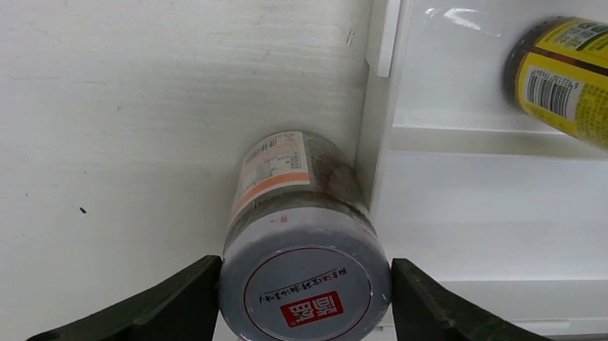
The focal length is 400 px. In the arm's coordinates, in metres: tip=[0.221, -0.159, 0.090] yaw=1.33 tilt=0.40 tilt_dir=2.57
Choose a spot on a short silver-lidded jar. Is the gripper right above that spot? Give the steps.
Short silver-lidded jar: at (305, 297)
Going straight down, the gripper lands at: (304, 266)
Error right in the image ~ -0.001 m
Error up in the image ~ -0.003 m
Image right, in the arm's axes = (cos(yaw), sin(yaw)) = (cos(1.33), sin(1.33)) = (0.238, 0.971)
Image up, in the arm's axes = (-sin(yaw), cos(yaw)) = (-0.971, 0.238)
Move = error right * image right + error up * image up = -0.001 * (0.238, 0.971) + (-0.003) * (-0.971, 0.238) = (0.003, -0.002) m
Goal = tip + move = (0.221, -0.159) + (0.003, -0.002) = (0.224, -0.161) m
Length of the move = sqrt(0.003**2 + (-0.002)**2) = 0.004 m
Lined up (within 0.02 m)? 0.004 < 0.02, so yes
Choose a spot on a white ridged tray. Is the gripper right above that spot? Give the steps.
White ridged tray: at (490, 206)
Going straight down, the gripper lands at: (304, 266)
Error right in the image ~ 0.116 m
Error up in the image ~ -0.020 m (measured parallel to the ground, though from here the point appears above the landing spot)
Image right, in the arm's axes = (cos(yaw), sin(yaw)) = (cos(1.33), sin(1.33)) = (0.238, 0.971)
Image up, in the arm's axes = (-sin(yaw), cos(yaw)) = (-0.971, 0.238)
Move = error right * image right + error up * image up = 0.116 * (0.238, 0.971) + (-0.020) * (-0.971, 0.238) = (0.047, 0.108) m
Goal = tip + move = (0.221, -0.159) + (0.047, 0.108) = (0.268, -0.051) m
Length of the move = sqrt(0.047**2 + 0.108**2) = 0.118 m
Lined up (within 0.02 m)? 0.118 >= 0.02, so no
